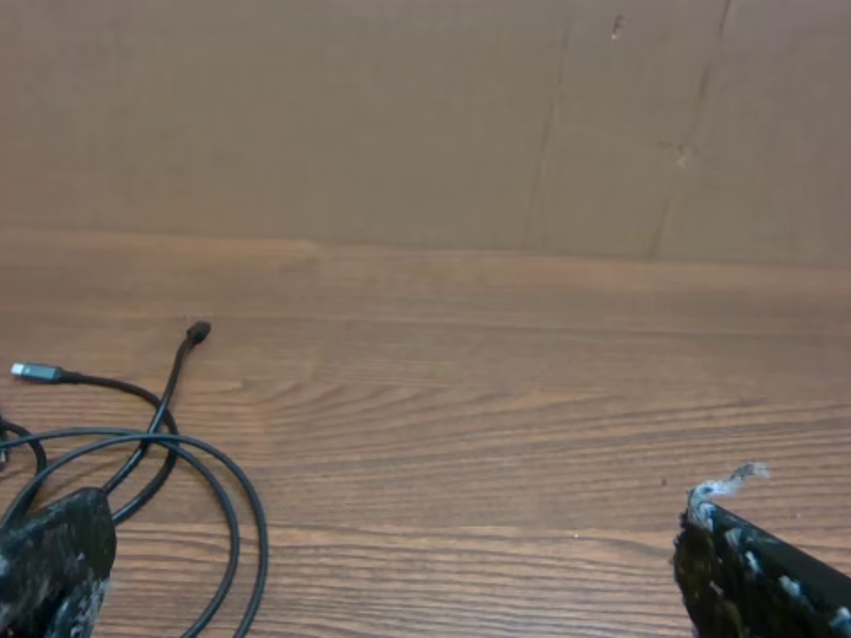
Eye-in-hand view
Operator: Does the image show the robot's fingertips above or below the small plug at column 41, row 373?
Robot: below
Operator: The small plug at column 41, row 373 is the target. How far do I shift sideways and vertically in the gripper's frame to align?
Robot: 24.0 cm left and 12.5 cm down
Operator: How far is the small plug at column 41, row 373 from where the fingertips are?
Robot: 37.0 cm
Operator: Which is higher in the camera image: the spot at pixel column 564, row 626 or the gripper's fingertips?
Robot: the gripper's fingertips
